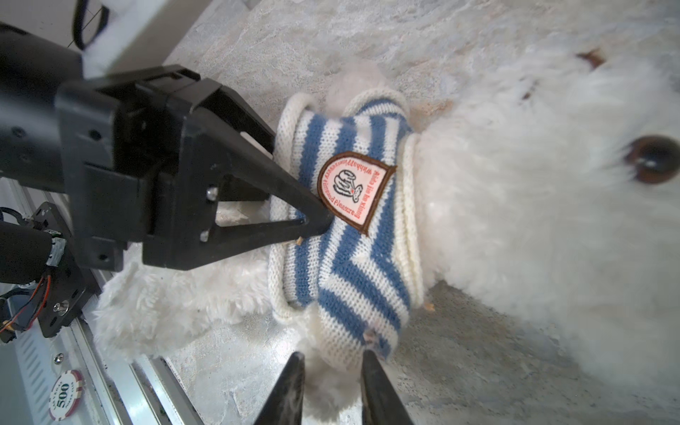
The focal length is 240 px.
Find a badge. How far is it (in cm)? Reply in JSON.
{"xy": [352, 176], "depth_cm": 11.8}
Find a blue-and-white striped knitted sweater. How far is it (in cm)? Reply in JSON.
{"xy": [348, 276], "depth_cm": 11.5}
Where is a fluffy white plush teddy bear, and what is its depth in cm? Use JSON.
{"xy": [542, 201], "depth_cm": 8.6}
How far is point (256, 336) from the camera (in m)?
0.20
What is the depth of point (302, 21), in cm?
31.1
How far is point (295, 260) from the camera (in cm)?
13.5
